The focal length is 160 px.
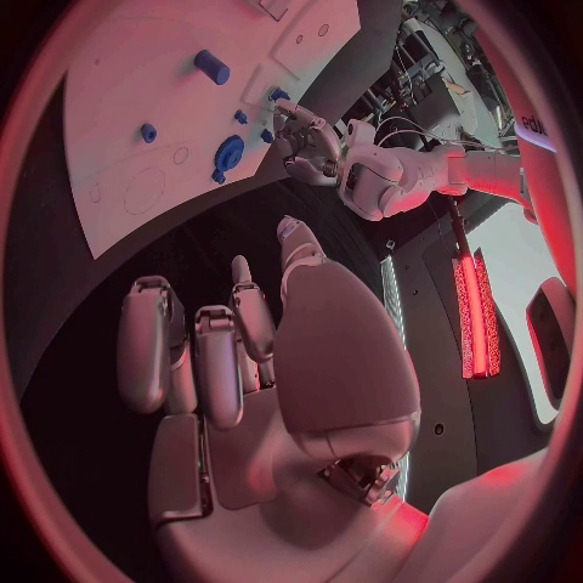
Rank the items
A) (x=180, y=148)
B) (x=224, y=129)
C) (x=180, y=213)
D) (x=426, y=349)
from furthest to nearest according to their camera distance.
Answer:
(x=426, y=349)
(x=180, y=213)
(x=224, y=129)
(x=180, y=148)

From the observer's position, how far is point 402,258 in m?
2.166

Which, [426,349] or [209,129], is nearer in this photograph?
[209,129]

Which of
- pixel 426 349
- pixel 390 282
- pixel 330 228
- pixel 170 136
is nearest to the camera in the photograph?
pixel 170 136

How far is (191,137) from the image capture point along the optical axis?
0.155m

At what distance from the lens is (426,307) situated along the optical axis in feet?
4.488

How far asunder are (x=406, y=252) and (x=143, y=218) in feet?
9.587

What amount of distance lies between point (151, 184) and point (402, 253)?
115.76 inches

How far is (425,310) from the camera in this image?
1368 mm

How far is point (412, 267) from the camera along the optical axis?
188.0 cm

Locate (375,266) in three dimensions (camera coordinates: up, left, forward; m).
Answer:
(0.323, -1.449, 2.438)

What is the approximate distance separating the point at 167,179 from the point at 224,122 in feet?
0.342

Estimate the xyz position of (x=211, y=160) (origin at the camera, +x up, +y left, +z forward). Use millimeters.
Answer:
(176, 126, 227)

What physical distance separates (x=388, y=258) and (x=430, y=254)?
0.786 m

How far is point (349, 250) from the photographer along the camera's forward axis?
6.095ft

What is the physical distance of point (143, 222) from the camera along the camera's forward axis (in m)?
0.183

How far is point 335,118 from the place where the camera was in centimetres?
48.0

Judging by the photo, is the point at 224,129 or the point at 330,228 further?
the point at 330,228

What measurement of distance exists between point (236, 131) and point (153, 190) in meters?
0.150

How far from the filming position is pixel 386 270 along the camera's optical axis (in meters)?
2.330

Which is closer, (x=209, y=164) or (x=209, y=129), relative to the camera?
(x=209, y=129)

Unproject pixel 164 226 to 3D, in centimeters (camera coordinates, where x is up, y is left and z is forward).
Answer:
(9.7, 22.8, 24.7)

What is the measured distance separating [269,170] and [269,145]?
0.466ft
